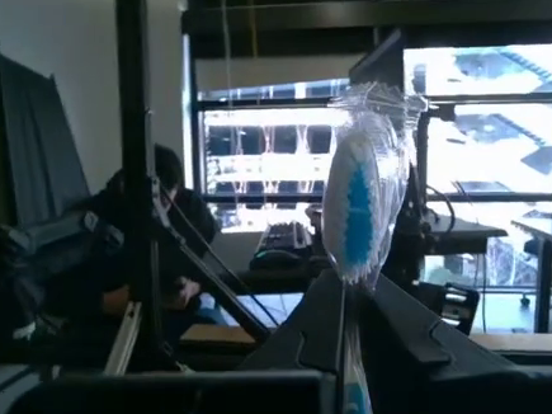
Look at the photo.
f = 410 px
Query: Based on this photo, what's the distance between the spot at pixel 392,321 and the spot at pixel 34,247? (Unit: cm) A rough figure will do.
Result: 81
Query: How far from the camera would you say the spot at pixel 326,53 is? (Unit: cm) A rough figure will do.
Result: 340
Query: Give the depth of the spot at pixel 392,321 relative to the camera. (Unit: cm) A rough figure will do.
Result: 7
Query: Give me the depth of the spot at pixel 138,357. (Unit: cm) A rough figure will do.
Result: 63
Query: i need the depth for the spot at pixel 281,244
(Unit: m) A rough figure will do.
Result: 1.10
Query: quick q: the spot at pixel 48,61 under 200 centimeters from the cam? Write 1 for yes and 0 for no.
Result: 0
